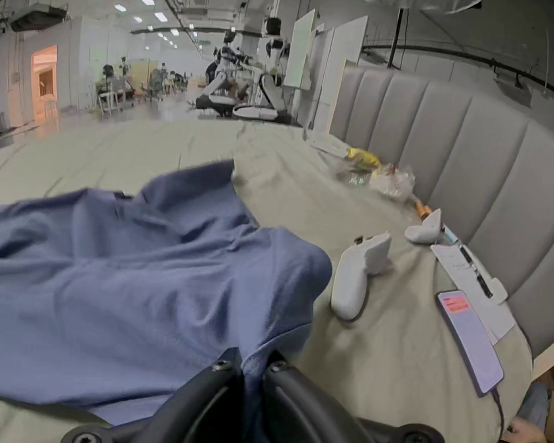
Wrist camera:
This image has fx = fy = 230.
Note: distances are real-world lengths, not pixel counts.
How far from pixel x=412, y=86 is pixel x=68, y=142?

around 108.5 centimetres

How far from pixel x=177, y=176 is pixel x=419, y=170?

around 60.6 centimetres

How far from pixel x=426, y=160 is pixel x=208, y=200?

around 57.0 centimetres

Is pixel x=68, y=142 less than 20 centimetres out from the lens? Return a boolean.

false

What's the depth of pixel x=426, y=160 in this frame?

around 53.1 centimetres

